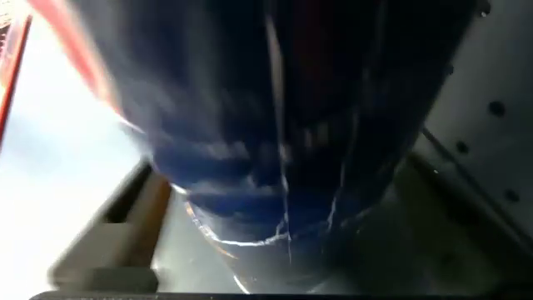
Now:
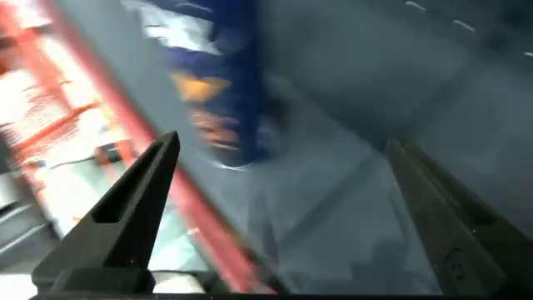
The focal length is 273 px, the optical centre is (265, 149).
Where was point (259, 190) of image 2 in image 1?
out of view
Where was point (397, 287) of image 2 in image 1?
out of view
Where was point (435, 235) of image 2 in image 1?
on the gripper
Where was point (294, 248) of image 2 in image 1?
out of view
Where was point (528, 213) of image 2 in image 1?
out of view
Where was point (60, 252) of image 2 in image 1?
on the gripper
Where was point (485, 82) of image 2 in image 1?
out of view
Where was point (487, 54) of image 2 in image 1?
out of view
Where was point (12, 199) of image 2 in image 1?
out of view
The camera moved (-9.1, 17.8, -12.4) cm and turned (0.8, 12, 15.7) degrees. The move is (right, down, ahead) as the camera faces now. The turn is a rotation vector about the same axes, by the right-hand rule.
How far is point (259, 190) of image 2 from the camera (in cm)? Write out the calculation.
Same point in image 1: out of view, so can't triangulate
Depth by eye ≈ 22.6 cm
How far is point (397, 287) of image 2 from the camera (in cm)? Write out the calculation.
Same point in image 1: out of view, so can't triangulate
Depth by eye ≈ 18.1 cm
